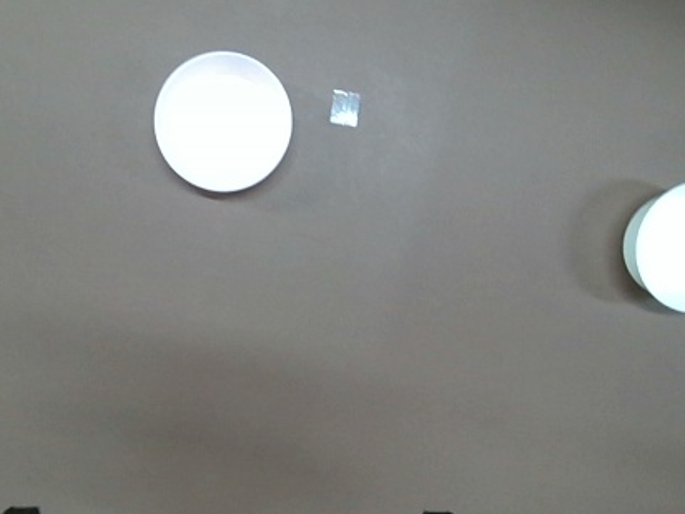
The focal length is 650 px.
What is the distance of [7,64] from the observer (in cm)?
57.3

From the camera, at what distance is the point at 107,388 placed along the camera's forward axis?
0.605 meters

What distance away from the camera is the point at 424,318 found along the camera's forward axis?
2.084 feet

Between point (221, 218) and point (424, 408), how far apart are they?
0.891 ft

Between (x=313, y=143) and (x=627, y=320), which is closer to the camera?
(x=313, y=143)

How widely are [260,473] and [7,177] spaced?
37.6 centimetres

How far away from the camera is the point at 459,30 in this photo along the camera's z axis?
24.34 inches

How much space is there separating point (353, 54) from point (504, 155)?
0.172m

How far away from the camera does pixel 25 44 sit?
57.4 centimetres

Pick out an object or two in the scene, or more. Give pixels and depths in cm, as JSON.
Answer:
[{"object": "tiny pale scrap", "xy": [344, 112], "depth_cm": 61.3}]

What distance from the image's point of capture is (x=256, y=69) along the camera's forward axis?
0.581m

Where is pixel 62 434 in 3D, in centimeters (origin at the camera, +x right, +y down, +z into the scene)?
(-27.6, 17.5, 60.3)

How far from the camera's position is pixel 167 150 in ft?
1.894

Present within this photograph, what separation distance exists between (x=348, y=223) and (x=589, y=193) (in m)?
0.233

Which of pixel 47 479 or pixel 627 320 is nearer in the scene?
pixel 47 479

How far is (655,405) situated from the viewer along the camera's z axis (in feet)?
2.192

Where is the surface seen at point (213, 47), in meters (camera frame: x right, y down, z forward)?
(-0.120, -0.194, 0.594)
